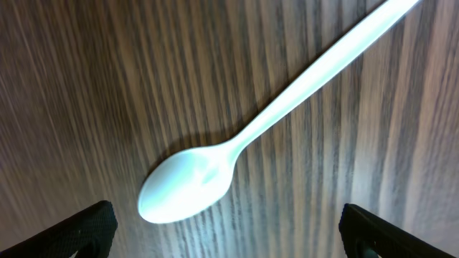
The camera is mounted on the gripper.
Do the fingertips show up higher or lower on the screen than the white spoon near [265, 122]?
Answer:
In the photo, the fingertips appear lower than the white spoon near [265, 122].
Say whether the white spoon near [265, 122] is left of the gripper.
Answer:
Nope.
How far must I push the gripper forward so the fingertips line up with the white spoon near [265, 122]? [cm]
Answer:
Something like 3 cm.
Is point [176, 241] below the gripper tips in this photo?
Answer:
Yep.
